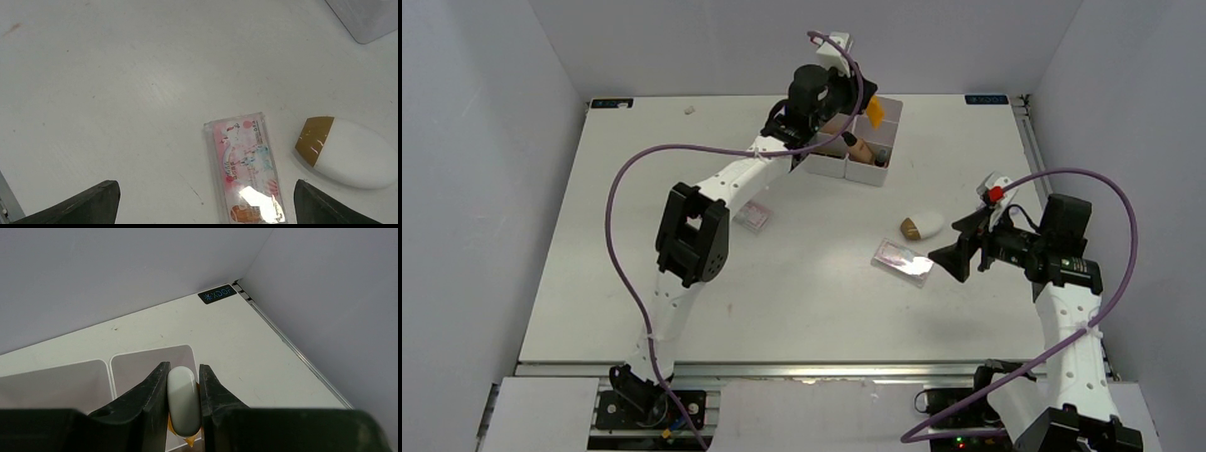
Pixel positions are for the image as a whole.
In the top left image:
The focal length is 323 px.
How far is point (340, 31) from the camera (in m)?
0.370
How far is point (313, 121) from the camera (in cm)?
31.8
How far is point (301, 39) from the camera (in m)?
0.372
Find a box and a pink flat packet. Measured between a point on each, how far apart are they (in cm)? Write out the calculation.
Box: pixel (383, 18), depth ≈ 32.0 cm
Pink flat packet: pixel (243, 174), depth ≈ 31.4 cm
Gap across the image ≈ 21.1 cm
Depth gap = 32.0 − 31.4 = 0.6 cm
Distance = √(gap across the image² + depth gap²) = √(21.1² + 0.6²) = 21.1 cm
